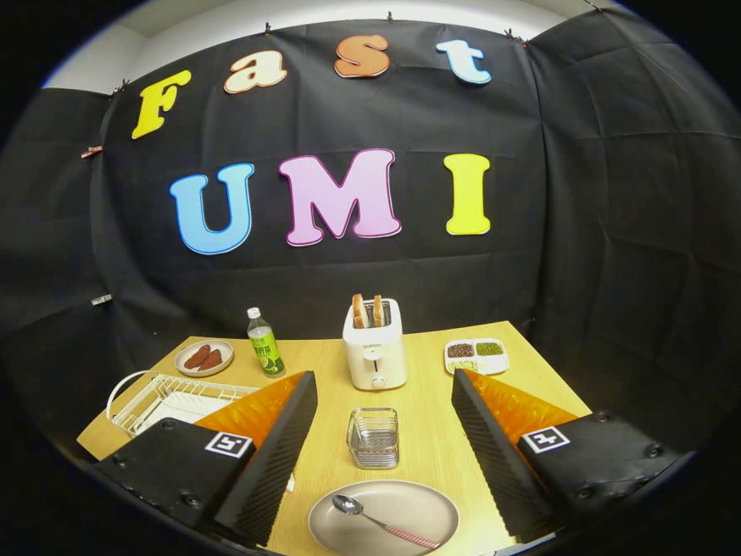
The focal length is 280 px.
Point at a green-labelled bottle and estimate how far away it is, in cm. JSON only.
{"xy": [260, 333], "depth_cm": 58.3}
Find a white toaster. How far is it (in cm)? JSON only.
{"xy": [373, 343], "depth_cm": 52.1}
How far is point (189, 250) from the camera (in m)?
0.756
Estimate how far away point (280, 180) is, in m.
0.749
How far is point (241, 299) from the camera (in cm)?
82.1
